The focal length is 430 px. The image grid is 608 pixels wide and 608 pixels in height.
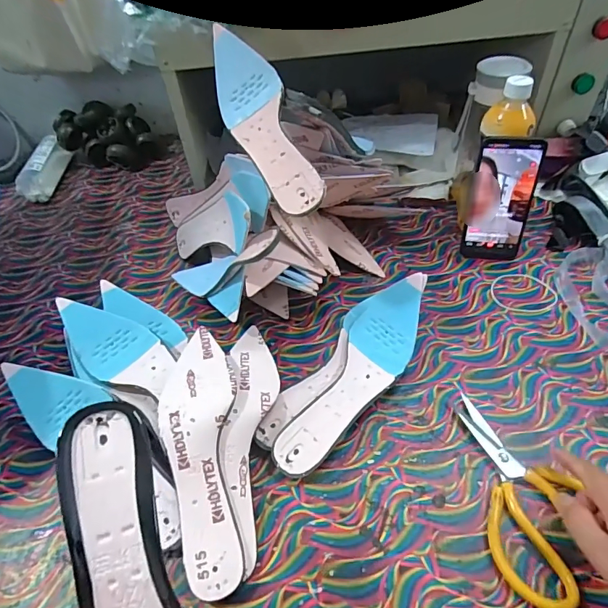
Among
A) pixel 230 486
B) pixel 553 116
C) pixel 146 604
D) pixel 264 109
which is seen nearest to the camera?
pixel 146 604

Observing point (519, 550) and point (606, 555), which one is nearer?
point (606, 555)

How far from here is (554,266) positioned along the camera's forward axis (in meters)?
0.605

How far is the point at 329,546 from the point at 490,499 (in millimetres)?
156

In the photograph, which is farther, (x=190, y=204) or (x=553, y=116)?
(x=553, y=116)

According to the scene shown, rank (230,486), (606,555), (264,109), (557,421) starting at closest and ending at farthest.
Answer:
(606,555)
(230,486)
(557,421)
(264,109)

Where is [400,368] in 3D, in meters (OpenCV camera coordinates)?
(0.107, 0.071, 0.483)

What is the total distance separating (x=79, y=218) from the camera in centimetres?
77.0

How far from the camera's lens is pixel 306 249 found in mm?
548

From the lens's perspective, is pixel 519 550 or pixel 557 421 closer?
pixel 519 550

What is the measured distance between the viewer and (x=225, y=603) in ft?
1.190

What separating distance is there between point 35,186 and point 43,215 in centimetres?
5.6

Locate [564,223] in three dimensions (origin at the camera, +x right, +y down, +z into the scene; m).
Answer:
(0.406, -0.125, 0.678)

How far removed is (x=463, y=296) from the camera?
587mm

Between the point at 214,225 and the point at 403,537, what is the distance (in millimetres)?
423

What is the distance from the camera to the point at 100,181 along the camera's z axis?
86.1 cm

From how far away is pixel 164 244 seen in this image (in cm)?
70.8

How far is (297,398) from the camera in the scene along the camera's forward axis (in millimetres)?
464

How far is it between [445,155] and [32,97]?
82.9cm

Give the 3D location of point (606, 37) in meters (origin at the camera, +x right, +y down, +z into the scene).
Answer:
(0.443, -0.391, 0.637)

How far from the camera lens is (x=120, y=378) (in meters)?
0.487

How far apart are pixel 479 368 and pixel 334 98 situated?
690 mm

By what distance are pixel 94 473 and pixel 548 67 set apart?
31.48 inches
